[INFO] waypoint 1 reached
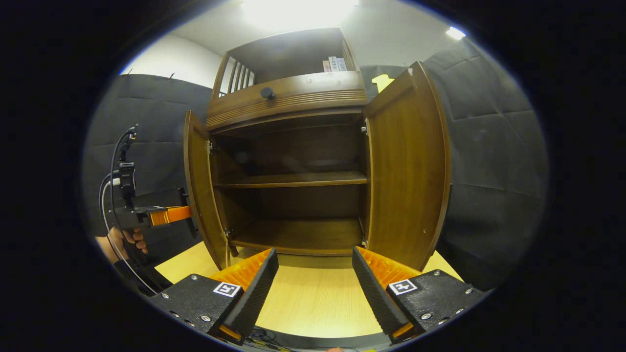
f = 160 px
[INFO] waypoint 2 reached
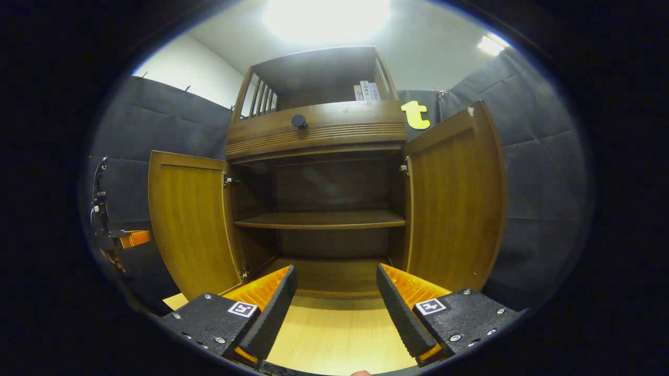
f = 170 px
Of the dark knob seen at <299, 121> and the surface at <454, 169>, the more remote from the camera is the dark knob seen at <299, 121>.
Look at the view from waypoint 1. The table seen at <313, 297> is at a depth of 35.9 cm.
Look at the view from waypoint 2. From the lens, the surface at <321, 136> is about 40.8 cm away.
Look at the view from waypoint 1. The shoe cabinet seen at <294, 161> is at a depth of 75.5 cm.
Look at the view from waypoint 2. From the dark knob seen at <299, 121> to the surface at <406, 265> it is 51.9 cm.
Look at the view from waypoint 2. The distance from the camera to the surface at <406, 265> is 39.3 cm.
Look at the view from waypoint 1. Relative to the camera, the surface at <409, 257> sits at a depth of 19.0 cm.
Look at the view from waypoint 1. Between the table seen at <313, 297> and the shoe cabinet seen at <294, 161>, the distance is 66.2 cm.
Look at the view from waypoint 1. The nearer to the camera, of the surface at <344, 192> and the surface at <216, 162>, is the surface at <216, 162>.
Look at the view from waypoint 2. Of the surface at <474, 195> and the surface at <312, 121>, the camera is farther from the surface at <312, 121>.
